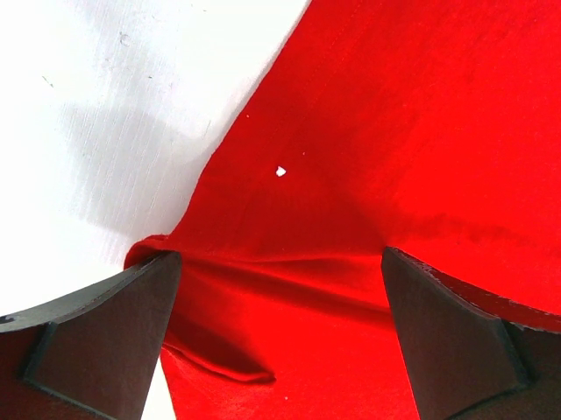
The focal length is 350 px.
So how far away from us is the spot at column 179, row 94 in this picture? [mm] 123 millimeters
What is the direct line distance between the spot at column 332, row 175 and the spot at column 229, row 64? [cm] 5.6 centimeters
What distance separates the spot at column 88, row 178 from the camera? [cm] 13.3 centimeters
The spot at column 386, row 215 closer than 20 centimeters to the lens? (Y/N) Y
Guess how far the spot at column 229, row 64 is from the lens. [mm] 119 millimeters
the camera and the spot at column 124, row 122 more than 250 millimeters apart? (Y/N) N
